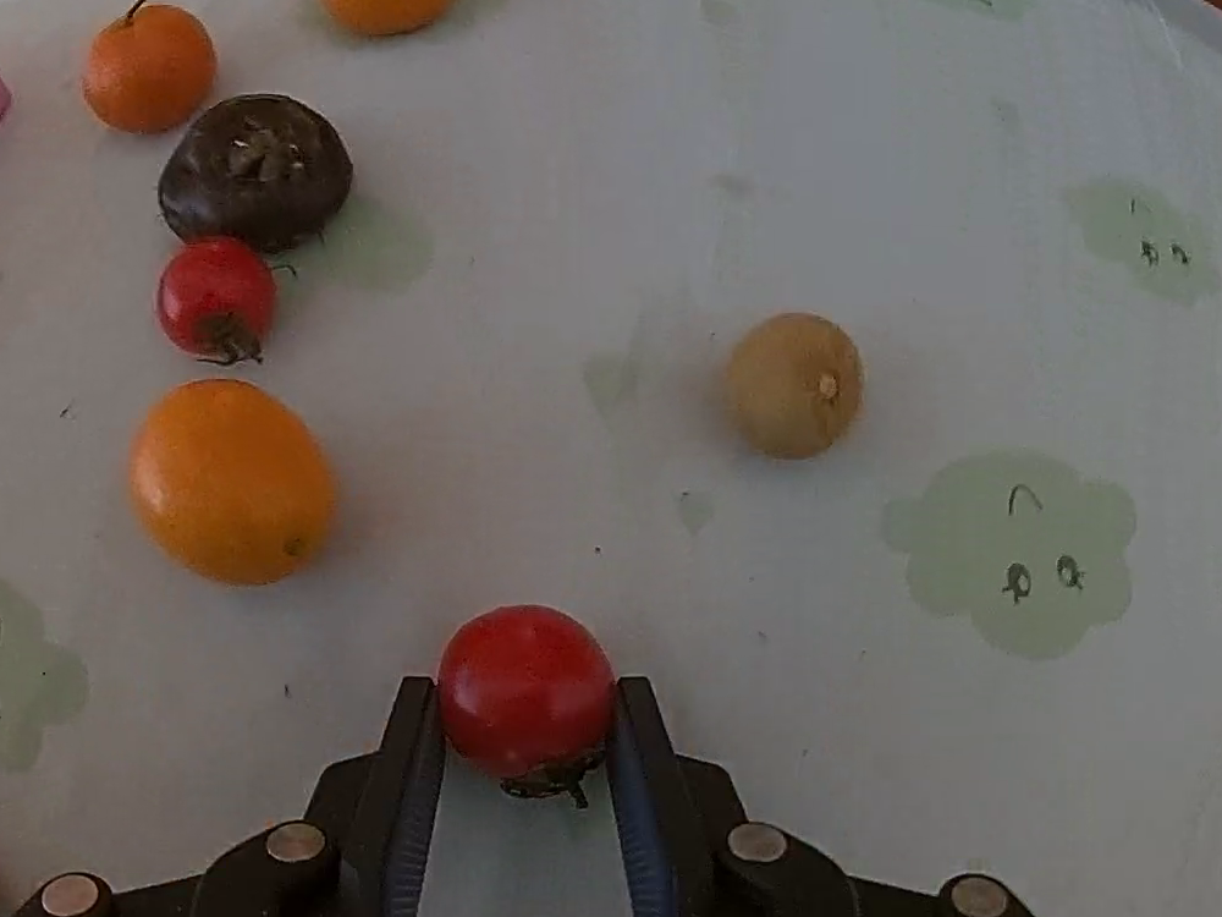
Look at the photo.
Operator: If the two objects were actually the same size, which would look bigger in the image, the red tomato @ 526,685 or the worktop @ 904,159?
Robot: The red tomato
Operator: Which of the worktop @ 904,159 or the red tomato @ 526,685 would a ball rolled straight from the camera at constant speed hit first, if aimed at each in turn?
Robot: The red tomato
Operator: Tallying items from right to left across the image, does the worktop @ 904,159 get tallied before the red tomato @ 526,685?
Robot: Yes
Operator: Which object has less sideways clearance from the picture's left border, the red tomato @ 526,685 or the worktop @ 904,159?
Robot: The red tomato
